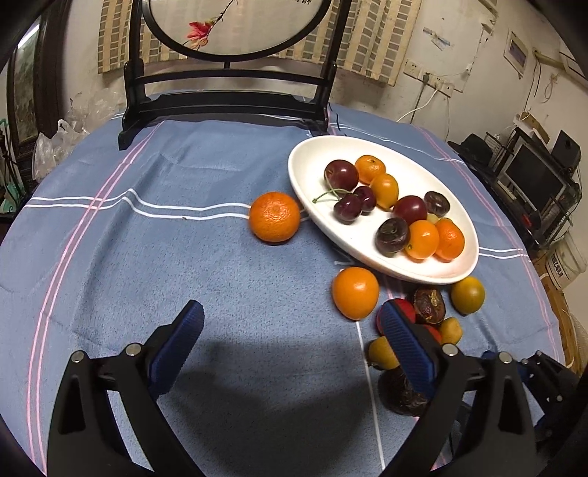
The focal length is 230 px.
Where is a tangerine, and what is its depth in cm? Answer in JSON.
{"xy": [274, 214], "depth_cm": 18.2}
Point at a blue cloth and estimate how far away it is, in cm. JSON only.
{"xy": [272, 393], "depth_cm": 11.8}
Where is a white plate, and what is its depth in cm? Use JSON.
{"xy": [311, 156], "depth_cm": 27.2}
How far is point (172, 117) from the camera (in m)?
0.338
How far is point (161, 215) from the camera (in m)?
0.194
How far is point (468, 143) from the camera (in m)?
0.861
